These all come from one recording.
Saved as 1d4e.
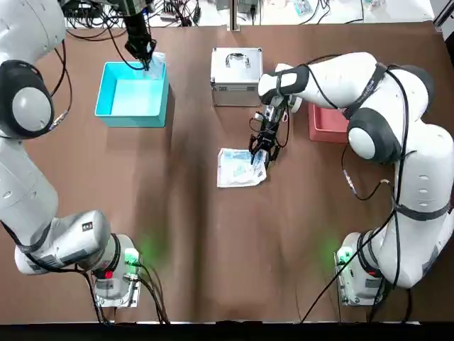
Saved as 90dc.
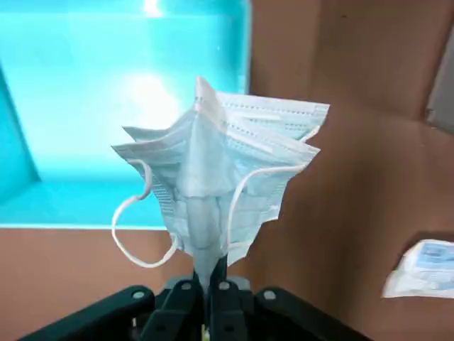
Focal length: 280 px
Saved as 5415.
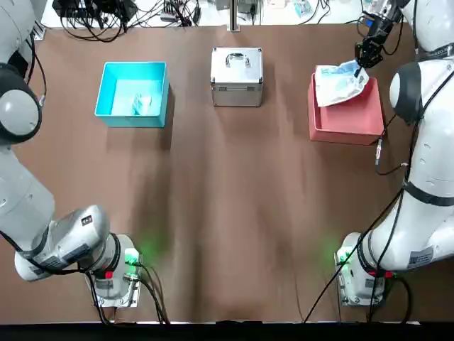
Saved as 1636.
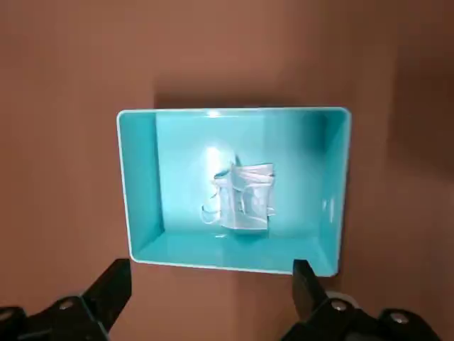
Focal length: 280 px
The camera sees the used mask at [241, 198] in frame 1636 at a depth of 47.1 cm.
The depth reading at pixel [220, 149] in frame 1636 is 48.4 cm.
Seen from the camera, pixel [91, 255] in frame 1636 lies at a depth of 57.1 cm.
